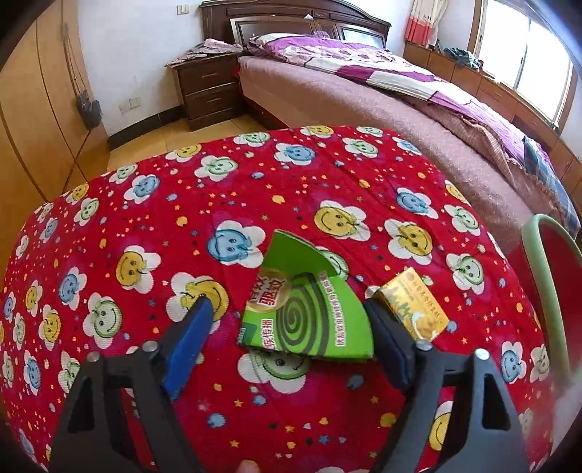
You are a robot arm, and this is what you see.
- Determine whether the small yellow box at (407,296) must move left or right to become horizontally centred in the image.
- Left.
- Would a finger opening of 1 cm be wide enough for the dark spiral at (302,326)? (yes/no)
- No.
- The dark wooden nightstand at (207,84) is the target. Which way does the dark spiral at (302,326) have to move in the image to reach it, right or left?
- Left.
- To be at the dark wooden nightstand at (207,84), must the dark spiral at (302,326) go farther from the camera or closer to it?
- Farther.
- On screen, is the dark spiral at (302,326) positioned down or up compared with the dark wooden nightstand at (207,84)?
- Down.
